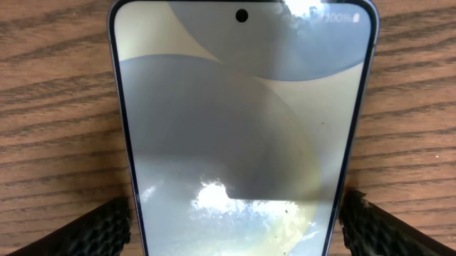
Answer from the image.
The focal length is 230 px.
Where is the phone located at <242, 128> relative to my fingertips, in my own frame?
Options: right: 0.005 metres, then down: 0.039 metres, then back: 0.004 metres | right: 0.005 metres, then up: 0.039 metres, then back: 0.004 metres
right: 0.005 metres, then up: 0.039 metres, then back: 0.004 metres
